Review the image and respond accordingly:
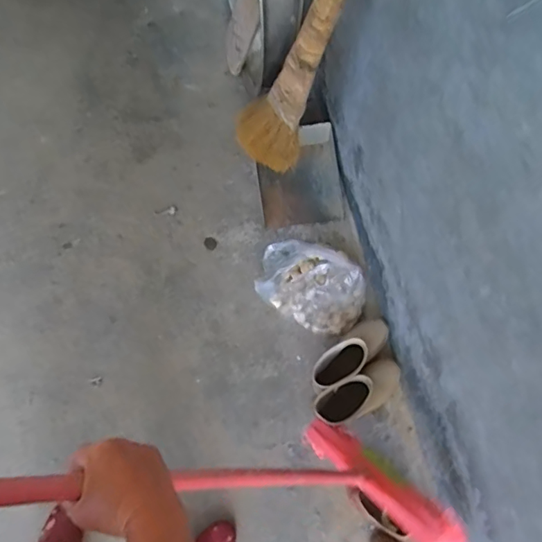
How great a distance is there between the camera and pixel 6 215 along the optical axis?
4.343 feet

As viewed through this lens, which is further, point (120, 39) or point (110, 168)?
point (120, 39)

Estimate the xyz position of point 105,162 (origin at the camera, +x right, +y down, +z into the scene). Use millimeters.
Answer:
(-454, -298, 1397)

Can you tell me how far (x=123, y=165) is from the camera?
4.582ft

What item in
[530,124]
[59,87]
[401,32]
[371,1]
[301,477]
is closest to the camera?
[530,124]

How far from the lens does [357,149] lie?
4.030 feet

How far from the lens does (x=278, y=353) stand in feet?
3.927

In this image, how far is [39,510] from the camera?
43.32 inches

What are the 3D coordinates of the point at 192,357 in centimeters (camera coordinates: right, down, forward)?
(-18.3, 20.1, 118.5)

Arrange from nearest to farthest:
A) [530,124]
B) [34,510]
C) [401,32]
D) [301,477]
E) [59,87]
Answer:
1. [530,124]
2. [301,477]
3. [401,32]
4. [34,510]
5. [59,87]

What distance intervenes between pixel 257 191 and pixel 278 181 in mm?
63

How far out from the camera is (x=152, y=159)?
4.599 ft

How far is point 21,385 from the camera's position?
1163 millimetres

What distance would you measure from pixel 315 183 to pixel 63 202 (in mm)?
674

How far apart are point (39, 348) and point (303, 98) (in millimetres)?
841

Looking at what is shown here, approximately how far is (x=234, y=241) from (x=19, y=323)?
548mm

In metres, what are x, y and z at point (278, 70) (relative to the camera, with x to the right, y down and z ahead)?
(0.018, -0.447, 1.132)

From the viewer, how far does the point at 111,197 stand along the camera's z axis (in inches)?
53.44

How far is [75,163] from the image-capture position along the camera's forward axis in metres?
1.396

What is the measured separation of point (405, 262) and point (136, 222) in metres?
0.696

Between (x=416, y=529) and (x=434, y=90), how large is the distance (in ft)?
2.308

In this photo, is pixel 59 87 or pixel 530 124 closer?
pixel 530 124
